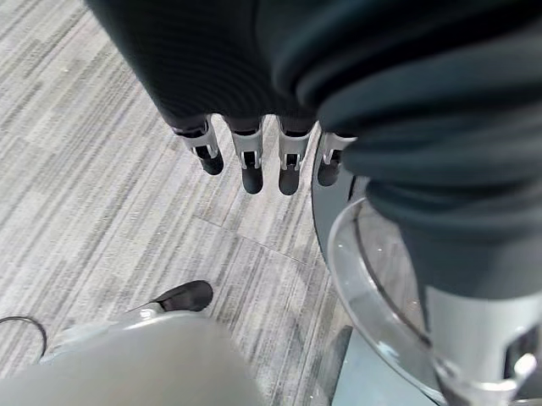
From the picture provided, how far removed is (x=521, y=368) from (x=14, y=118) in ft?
2.662

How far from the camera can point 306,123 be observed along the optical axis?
0.098 meters

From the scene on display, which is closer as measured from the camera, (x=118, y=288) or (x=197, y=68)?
(x=197, y=68)

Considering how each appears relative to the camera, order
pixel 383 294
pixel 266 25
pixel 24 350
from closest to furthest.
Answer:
pixel 266 25 < pixel 383 294 < pixel 24 350

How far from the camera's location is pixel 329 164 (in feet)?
0.525

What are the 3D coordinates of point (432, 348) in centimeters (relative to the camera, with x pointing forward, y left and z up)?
(7.9, -4.6, -3.8)

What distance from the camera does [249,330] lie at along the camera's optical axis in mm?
608

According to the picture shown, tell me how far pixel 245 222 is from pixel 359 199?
0.379 metres

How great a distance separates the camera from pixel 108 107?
1.999ft

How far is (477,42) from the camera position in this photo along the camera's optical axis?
40 mm

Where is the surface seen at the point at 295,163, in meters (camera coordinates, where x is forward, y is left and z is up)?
(0.156, -0.011, 0.033)

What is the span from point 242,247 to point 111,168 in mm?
339

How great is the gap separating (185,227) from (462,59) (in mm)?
616

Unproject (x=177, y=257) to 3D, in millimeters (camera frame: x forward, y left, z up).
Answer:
(588, 222, -87)

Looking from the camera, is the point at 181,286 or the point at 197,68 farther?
the point at 181,286

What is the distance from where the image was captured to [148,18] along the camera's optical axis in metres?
0.055

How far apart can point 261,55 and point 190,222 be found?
58.8 cm

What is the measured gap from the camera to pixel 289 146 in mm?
133

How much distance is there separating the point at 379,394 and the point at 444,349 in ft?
1.705

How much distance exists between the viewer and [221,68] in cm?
6.8

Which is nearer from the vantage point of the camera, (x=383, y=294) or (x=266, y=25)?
(x=266, y=25)

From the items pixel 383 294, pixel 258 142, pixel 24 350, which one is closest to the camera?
pixel 258 142

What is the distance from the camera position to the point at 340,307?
27.09 inches
